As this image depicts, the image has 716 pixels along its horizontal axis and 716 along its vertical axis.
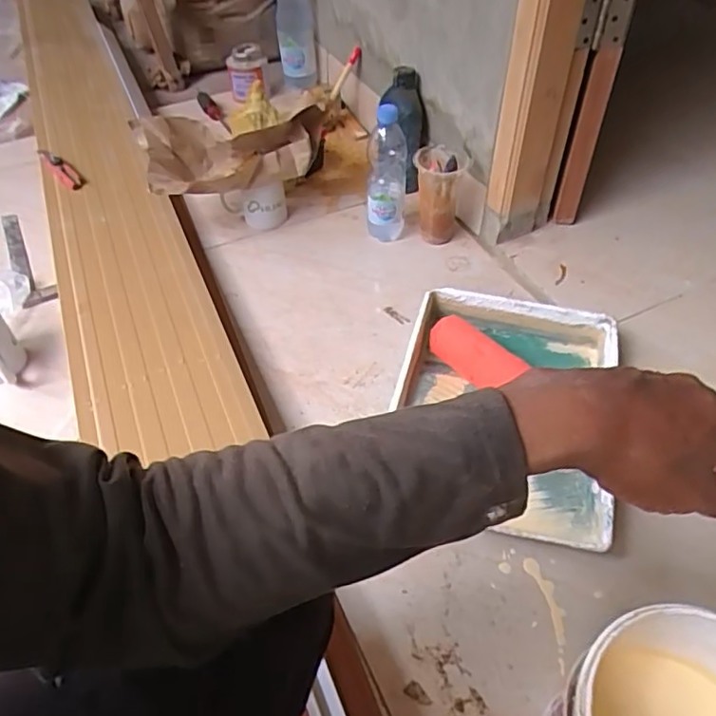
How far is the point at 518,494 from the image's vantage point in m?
0.274

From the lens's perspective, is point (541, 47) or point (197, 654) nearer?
point (197, 654)

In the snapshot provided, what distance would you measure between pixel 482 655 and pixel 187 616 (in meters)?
0.433

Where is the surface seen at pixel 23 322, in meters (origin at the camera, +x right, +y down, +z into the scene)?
(-0.548, -0.058, 0.976)

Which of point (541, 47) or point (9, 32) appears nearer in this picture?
point (541, 47)

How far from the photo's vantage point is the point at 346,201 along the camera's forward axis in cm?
115.3

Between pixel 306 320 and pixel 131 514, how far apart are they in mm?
679

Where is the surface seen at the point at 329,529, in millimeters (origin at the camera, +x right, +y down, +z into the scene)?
(-13, 78, 270)

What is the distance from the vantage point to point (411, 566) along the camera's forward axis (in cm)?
66.3

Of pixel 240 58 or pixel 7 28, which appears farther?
pixel 7 28

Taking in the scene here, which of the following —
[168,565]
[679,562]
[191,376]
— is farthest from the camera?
[191,376]

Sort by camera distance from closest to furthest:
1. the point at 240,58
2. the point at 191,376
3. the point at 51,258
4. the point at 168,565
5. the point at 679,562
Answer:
the point at 168,565 → the point at 679,562 → the point at 191,376 → the point at 51,258 → the point at 240,58

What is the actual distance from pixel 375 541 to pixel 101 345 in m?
0.674

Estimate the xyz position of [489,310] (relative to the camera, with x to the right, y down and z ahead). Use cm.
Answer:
(19.2, -7.0, 86.9)

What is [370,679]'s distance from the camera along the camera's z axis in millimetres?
584

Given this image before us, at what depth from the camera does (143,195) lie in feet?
3.286

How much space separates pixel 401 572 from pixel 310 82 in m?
1.232

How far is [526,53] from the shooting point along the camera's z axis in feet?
2.815

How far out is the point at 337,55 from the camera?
144.0cm

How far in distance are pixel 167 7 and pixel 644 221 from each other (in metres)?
1.255

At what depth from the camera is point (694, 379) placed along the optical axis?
0.319 metres

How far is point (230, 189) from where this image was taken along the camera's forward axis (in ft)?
3.349

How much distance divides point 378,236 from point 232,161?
31.4cm
